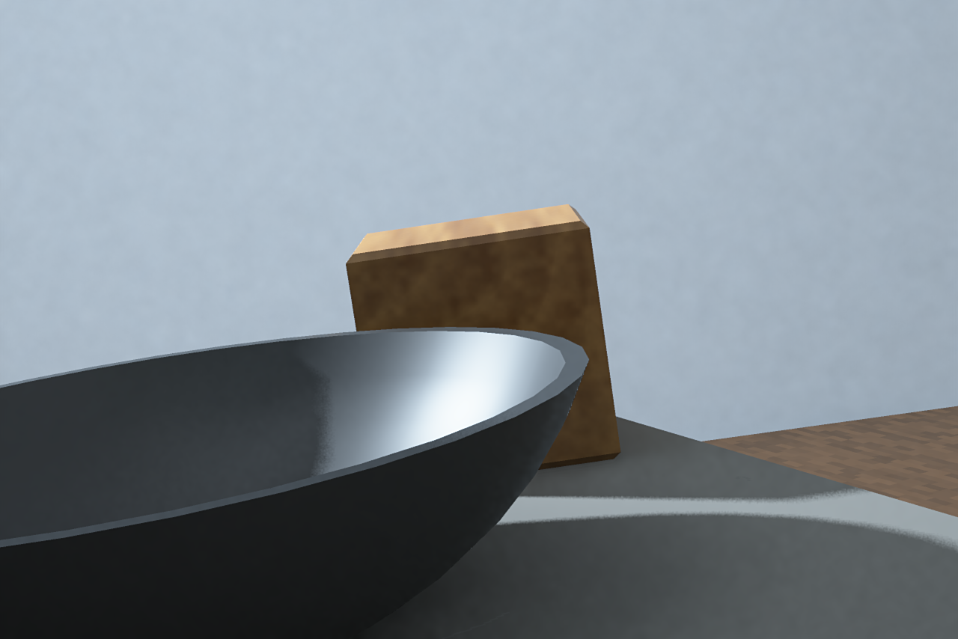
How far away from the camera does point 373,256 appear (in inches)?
11.17

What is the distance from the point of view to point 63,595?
0.17m

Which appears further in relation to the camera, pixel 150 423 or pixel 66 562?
pixel 150 423

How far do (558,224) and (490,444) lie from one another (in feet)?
0.33

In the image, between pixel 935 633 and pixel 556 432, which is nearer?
pixel 935 633

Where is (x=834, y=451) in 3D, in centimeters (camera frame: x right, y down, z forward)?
(62.5, 23.2, 303.9)

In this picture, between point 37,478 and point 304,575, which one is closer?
point 304,575

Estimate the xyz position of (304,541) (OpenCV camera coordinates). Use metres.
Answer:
(-0.018, 0.022, 0.174)

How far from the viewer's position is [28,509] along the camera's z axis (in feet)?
0.86

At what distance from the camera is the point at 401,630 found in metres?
0.21

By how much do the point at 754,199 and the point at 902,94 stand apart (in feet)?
1.08

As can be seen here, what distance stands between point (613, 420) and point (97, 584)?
0.13m

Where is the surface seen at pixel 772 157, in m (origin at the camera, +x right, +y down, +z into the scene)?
(0.540, -0.299, 3.190)

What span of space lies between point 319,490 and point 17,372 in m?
3.23

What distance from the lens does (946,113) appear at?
3170mm

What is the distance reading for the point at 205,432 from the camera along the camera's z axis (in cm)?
27.4

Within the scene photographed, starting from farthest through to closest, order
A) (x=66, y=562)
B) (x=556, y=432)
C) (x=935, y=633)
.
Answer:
(x=556, y=432)
(x=935, y=633)
(x=66, y=562)

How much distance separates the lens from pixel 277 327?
3259mm

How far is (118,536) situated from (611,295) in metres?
3.08

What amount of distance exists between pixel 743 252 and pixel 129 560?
10.164 feet

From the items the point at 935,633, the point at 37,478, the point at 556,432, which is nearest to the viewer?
the point at 935,633

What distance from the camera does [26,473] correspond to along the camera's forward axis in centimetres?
26.6

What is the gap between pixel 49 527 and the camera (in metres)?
0.26
